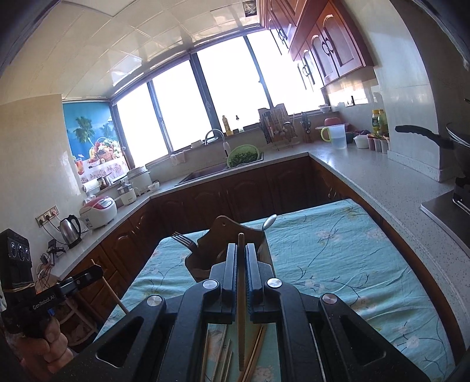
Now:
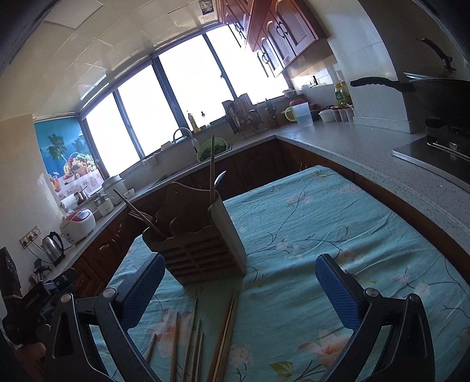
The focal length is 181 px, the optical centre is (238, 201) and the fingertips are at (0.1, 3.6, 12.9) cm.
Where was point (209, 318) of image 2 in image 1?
[238, 340]
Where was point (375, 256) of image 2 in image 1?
[385, 307]
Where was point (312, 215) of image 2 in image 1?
[340, 256]
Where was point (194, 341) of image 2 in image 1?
[223, 358]
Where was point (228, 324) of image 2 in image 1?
[256, 348]
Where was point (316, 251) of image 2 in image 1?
[338, 294]
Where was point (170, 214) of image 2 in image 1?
[212, 243]
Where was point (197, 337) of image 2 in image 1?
[227, 355]
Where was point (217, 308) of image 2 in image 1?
[246, 331]
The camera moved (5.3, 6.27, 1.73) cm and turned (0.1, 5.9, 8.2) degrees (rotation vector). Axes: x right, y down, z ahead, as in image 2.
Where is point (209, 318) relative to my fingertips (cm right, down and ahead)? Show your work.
Same point in image 1: (238, 340)
Lens distortion: too large to triangulate
Depth: about 22.4 cm
Right of the camera: about -4.3 cm
Down from the camera: about 17.4 cm
From the fingertips = (right, down, depth) - fingertips = (-4.3, 17.4, 22.4) - (0.1, 3.6, 12.9) = (-4.4, 13.8, 9.5) cm
If I closed now, would that point be between the fingertips? no
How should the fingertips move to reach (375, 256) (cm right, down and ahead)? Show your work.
Same point in image 1: (385, 307)
Lens distortion: too large to triangulate
Depth: about 19.1 cm
Right of the camera: about 19.3 cm
Down from the camera: about 7.7 cm
From the fingertips = (right, down, depth) - fingertips = (19.3, 7.7, 19.1) - (0.1, 3.6, 12.9) = (19.2, 4.1, 6.2) cm
If I closed now, would that point be between the fingertips? no
